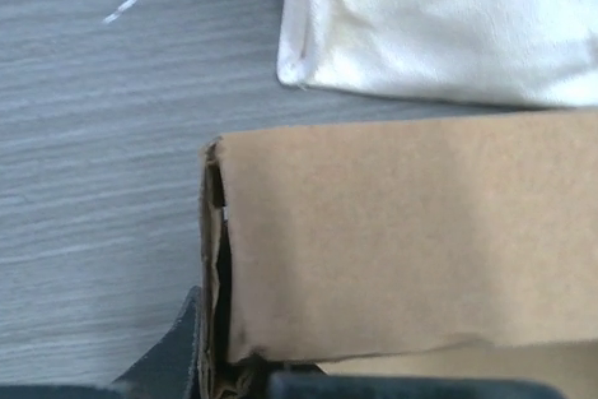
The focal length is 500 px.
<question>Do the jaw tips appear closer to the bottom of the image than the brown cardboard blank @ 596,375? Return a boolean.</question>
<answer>false</answer>
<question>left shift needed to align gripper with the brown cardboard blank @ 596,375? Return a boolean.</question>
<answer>false</answer>
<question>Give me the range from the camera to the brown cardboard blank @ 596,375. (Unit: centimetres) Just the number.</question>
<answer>18.4</answer>
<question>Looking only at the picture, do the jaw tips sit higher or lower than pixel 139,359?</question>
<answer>higher</answer>
